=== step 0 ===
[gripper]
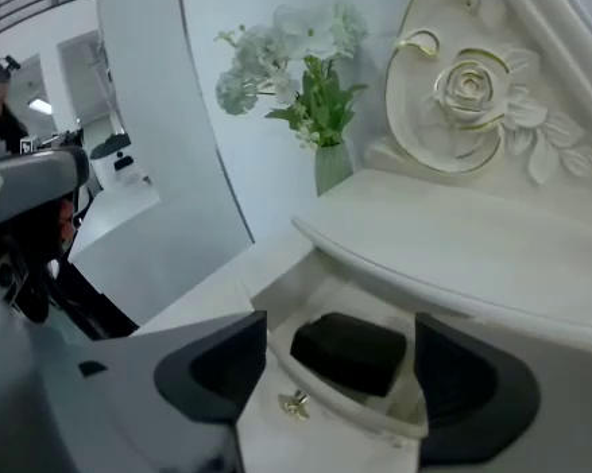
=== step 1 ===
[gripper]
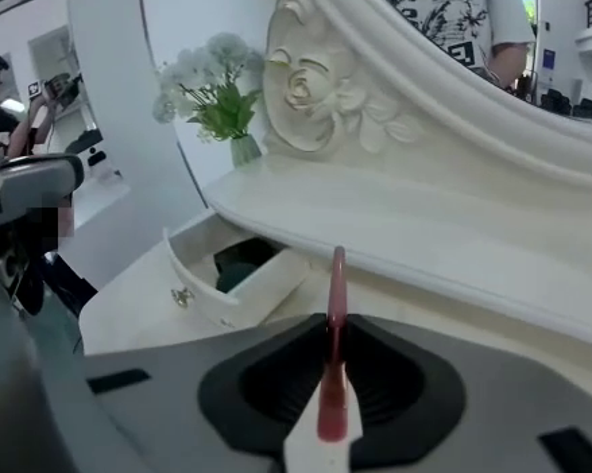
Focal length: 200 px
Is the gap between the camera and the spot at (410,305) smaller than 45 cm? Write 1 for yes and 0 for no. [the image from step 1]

1

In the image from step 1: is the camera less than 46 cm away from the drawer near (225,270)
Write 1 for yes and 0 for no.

1

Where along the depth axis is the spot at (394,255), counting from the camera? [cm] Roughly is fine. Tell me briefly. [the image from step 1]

Measured from the camera, the spot at (394,255) is 13 cm away.

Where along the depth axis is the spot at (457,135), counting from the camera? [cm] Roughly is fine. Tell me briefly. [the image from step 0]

The camera is separated from the spot at (457,135) by 13 cm.

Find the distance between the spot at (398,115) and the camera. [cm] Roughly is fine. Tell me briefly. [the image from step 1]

The spot at (398,115) sits 16 cm from the camera.

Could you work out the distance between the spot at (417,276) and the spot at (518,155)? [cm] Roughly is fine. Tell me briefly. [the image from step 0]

The real-world distance between the spot at (417,276) and the spot at (518,155) is approximately 15 cm.

